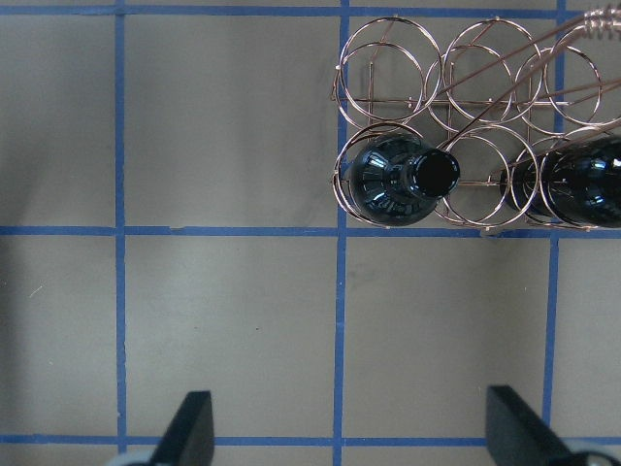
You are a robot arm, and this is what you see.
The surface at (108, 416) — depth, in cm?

~50.8 cm

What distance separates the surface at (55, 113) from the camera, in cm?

~48.7 cm

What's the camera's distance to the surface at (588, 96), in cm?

~49.0 cm

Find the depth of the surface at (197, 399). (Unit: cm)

~13.7 cm

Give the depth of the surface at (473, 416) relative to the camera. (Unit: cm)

~51.1 cm

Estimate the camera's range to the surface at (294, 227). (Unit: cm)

~49.7 cm

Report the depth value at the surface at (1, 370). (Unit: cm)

~50.3 cm

